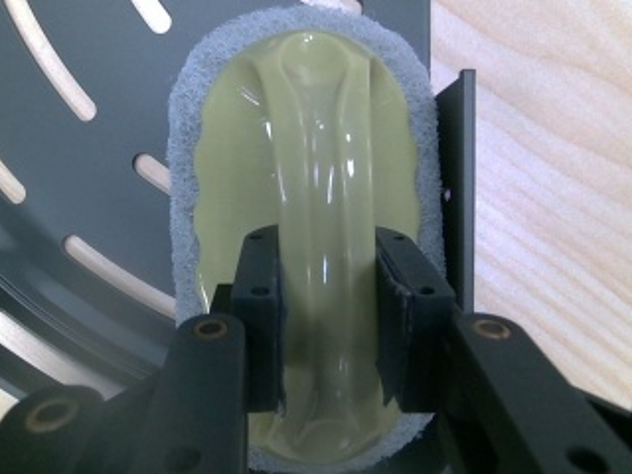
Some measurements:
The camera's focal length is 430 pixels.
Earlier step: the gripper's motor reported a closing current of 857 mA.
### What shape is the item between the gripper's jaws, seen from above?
A long rounded oval

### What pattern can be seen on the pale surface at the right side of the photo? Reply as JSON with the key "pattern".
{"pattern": "wood grain"}

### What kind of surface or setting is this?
A light wooden tabletop

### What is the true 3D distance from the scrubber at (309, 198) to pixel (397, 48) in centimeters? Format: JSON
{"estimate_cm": 5.8}

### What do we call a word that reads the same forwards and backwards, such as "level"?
A word that reads the same forwards and backwards is called a palindrome.

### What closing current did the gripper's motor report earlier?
The gripper's motor reported a closing current of 857 mA.

